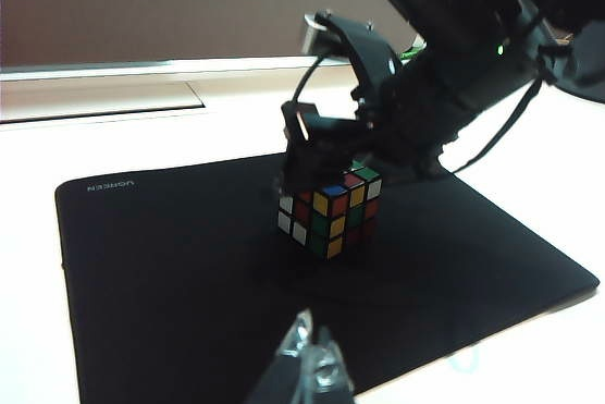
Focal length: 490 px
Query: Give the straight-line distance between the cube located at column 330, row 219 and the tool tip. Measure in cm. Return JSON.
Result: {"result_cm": 26.4}
